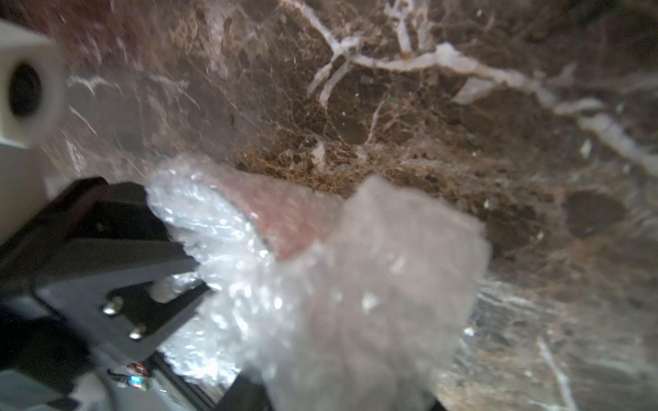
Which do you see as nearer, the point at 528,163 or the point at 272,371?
the point at 272,371

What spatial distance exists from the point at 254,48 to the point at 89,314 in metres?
0.141

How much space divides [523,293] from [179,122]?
235 millimetres

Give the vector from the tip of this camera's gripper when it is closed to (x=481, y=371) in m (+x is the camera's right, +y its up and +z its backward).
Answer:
(0.079, -0.030, -0.024)

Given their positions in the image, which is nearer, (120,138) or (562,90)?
(562,90)

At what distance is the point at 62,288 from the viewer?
8.6 cm

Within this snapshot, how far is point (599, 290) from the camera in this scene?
0.088 meters

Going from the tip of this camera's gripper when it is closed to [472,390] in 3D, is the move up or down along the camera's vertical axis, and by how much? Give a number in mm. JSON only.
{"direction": "down", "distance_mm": 44}

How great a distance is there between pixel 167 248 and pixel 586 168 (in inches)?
6.77

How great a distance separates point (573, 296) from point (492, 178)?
5.4 centimetres

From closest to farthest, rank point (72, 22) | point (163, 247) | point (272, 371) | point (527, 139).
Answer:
point (272, 371) → point (527, 139) → point (163, 247) → point (72, 22)

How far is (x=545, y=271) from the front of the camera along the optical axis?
0.311 ft

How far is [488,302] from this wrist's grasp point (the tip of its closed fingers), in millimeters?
76

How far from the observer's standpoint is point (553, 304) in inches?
3.80

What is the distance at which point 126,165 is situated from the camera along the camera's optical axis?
23.6 centimetres

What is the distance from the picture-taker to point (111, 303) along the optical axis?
0.099 m

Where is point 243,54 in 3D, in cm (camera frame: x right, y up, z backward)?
(-4.9, 8.2, -13.4)

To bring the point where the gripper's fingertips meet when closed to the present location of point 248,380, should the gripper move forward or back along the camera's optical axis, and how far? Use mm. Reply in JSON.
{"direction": "back", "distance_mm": 30}

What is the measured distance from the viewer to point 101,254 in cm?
9.7

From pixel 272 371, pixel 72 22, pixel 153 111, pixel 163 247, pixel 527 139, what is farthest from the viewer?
pixel 72 22

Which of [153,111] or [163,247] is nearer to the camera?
[163,247]

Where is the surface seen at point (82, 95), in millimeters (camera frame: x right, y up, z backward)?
(-257, 106, -240)

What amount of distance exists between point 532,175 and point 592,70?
3.4 centimetres

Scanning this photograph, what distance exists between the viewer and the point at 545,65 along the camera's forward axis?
0.079 m

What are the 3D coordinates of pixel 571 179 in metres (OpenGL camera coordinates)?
(0.088, 0.009, -0.084)

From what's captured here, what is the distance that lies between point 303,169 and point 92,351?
12.8cm

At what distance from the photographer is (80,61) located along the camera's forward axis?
22.4 centimetres
